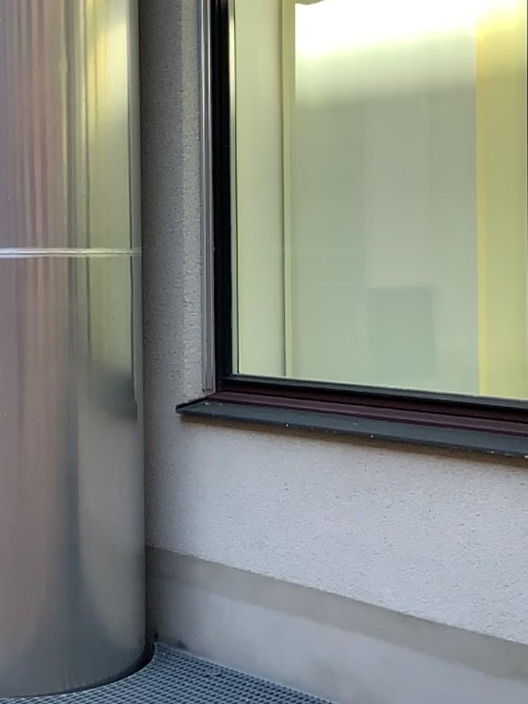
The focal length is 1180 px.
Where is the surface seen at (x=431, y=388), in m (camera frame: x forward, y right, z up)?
(3.95, 0.55, -0.12)

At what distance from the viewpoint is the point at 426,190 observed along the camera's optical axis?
156 inches

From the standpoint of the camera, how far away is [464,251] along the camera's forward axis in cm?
386

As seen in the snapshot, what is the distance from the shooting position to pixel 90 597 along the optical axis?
3651 millimetres

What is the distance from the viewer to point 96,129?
3779 mm

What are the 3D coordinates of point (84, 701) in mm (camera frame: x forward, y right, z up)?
(3551, -531, -1031)

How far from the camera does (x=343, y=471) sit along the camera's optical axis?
3.56 metres

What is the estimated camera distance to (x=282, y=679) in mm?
3727

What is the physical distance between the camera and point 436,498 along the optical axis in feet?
10.9

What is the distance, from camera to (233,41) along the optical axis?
407cm

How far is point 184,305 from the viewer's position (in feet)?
13.3

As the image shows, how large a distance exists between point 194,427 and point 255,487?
32cm

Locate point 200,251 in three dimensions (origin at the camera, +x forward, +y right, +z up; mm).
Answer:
(4022, -217, 347)
